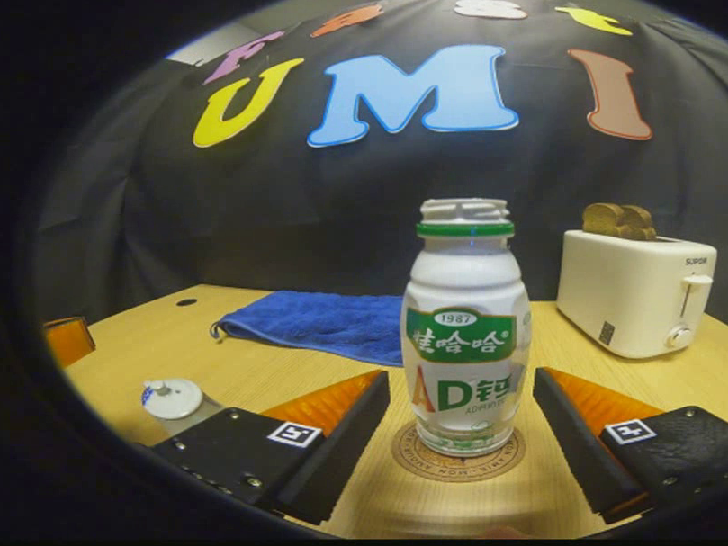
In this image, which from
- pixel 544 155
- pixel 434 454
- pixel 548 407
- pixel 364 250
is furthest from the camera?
pixel 364 250

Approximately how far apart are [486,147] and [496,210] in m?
0.347

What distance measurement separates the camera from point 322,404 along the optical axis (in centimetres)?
10.5

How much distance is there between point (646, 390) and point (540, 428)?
12.6cm

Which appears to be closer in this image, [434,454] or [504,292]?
[504,292]

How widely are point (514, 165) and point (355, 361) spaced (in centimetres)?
38.5

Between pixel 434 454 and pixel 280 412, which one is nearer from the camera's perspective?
pixel 280 412

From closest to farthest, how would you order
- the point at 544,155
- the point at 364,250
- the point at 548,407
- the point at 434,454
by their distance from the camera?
the point at 548,407 → the point at 434,454 → the point at 544,155 → the point at 364,250

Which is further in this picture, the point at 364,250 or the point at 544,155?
the point at 364,250

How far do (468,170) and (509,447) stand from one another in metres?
0.409

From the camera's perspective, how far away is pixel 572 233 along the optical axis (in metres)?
0.299

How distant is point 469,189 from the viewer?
0.382 metres

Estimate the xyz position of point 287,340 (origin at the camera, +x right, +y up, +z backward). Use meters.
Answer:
(-0.101, -0.091, -0.321)

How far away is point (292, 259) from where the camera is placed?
54.6 centimetres

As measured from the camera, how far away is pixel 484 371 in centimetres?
9.9

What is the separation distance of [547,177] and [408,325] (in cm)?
38.7

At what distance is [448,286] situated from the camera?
0.099 metres

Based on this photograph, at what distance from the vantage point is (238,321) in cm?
34.5

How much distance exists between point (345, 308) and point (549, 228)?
34.1 cm

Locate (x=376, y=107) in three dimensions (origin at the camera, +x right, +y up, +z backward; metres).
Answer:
(-0.006, 0.329, -0.390)

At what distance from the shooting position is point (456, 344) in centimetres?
9.8

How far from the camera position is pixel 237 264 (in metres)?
0.632

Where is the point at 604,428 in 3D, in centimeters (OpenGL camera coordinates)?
(7.5, -6.1, -4.7)
